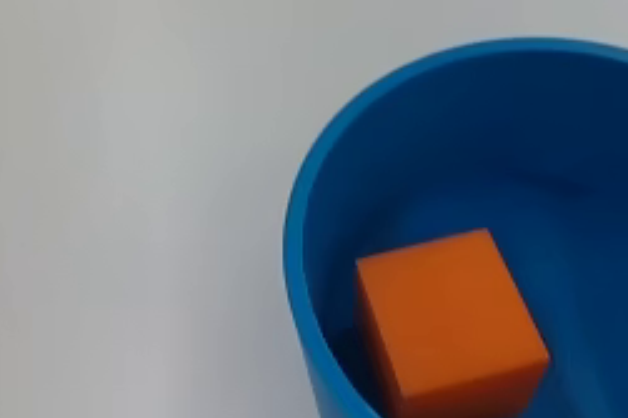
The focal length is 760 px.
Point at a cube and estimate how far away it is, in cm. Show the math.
Pixel: (451, 324)
Edge pixels: (375, 355), (527, 313)
Span in pixels = √((527 - 375)² + (355 - 313)²) = 158 px
Physical span ≈ 5.5 cm
Depth = focal length × physical span / span in pixels = 760 × 5.5 / 158 = 26.5 cm
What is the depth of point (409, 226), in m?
0.331
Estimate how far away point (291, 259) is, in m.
0.237
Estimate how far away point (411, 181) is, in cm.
32.0
